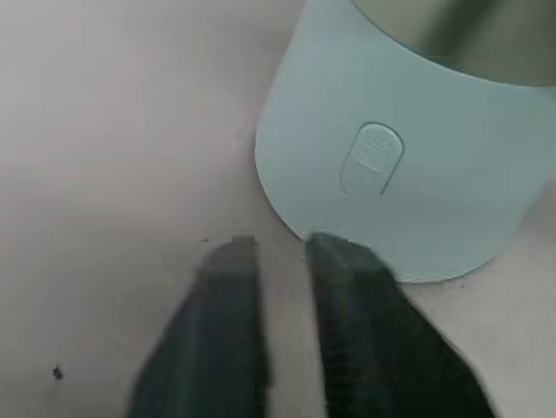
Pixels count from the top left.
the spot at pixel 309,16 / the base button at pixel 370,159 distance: 3.4 centimetres
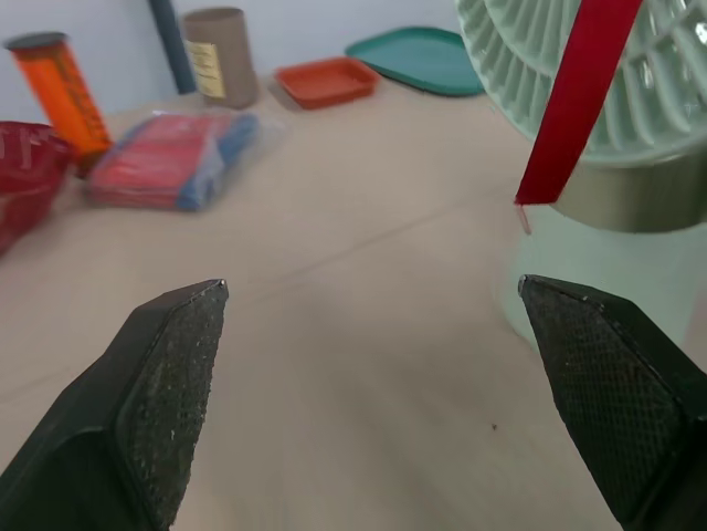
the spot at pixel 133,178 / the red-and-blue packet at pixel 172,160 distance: 3.6 centimetres
